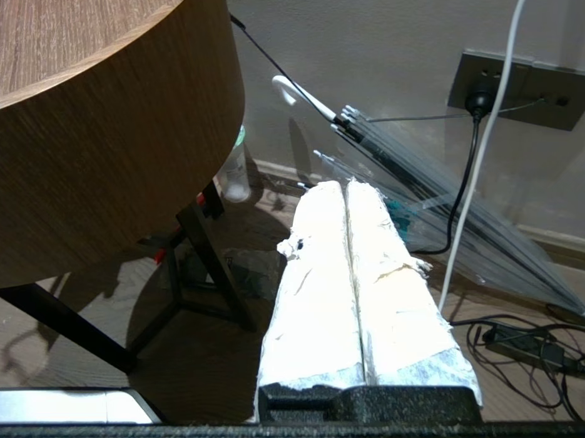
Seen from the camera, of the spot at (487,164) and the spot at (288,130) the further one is the spot at (288,130).
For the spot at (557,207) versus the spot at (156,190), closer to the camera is the spot at (156,190).
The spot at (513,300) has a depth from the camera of 743 millimetres.
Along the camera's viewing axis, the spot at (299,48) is 622 millimetres out.
